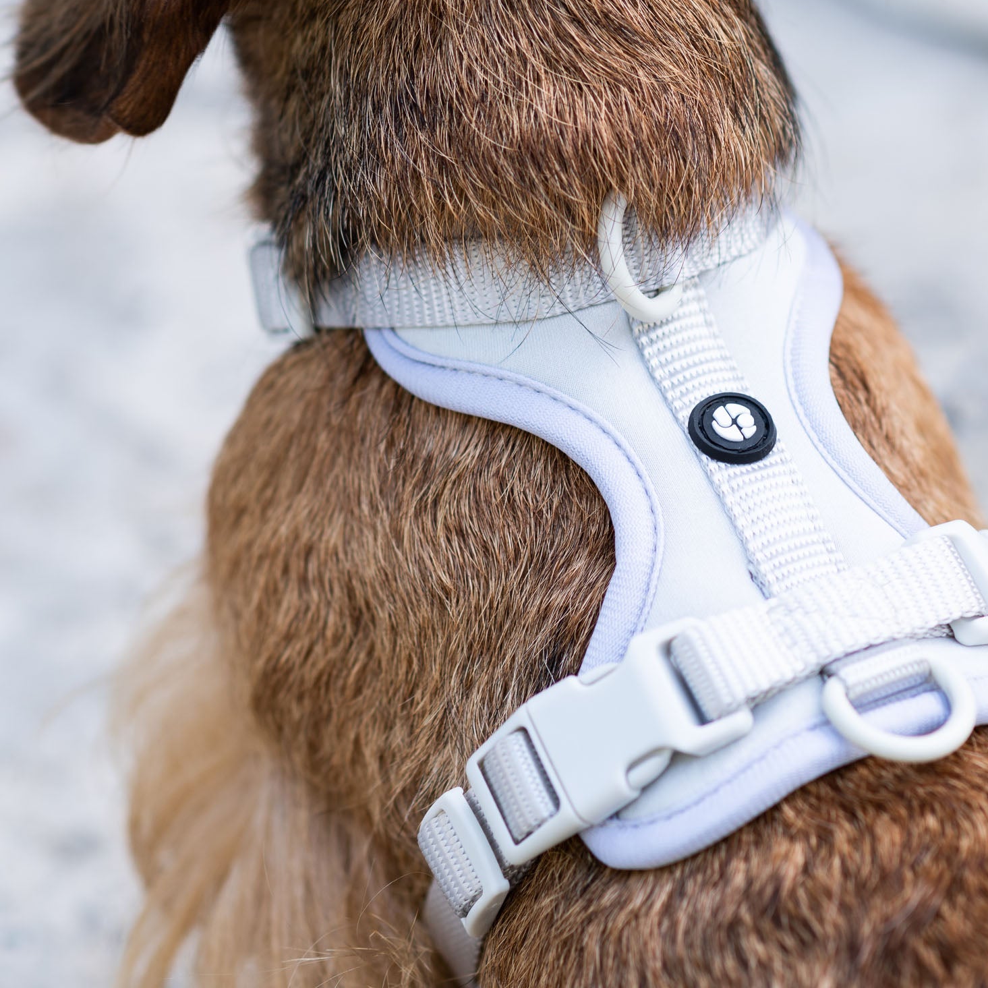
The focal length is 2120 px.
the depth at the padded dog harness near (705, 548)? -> The depth is 459 millimeters.
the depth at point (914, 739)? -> The depth is 431 millimeters.
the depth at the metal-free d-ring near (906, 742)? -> The depth is 429 millimeters.
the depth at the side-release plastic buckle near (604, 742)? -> The depth is 441 millimeters.
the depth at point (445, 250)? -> The depth is 495 millimeters.
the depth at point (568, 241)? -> The depth is 489 millimeters.
